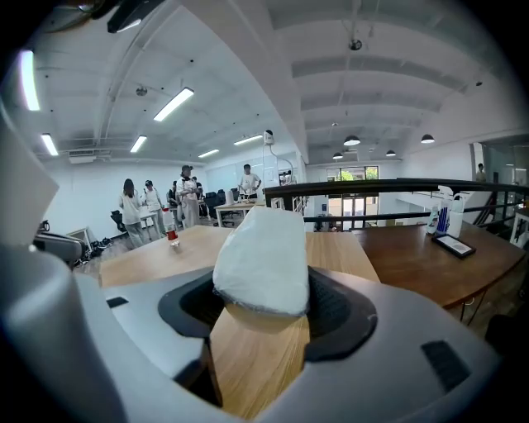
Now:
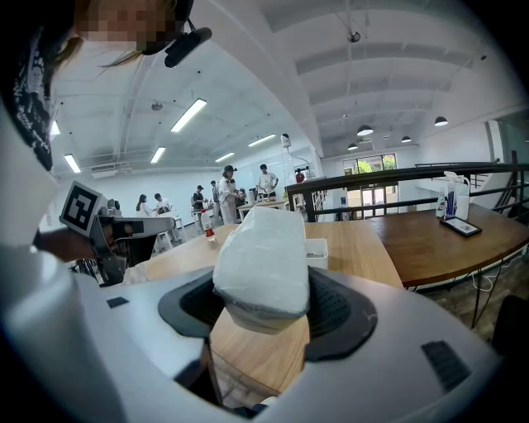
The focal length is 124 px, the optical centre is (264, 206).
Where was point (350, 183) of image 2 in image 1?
[336, 190]
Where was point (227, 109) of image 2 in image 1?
[216, 104]
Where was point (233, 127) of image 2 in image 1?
[220, 123]
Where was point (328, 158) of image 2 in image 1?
[313, 165]
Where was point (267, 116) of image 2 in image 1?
[256, 116]
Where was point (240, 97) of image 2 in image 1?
[230, 93]
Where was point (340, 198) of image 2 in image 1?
[321, 205]
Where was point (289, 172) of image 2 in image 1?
[273, 175]
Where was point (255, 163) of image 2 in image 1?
[239, 163]
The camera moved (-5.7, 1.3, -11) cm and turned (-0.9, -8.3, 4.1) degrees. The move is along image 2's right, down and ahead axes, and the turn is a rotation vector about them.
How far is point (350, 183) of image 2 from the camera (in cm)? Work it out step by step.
Same point in image 1: (336, 190)
Lens distortion: too large to triangulate
Depth by eye: about 74.9 cm
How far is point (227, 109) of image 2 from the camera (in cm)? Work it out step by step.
Same point in image 1: (216, 104)
Lens distortion: too large to triangulate
Depth by eye: about 318.0 cm
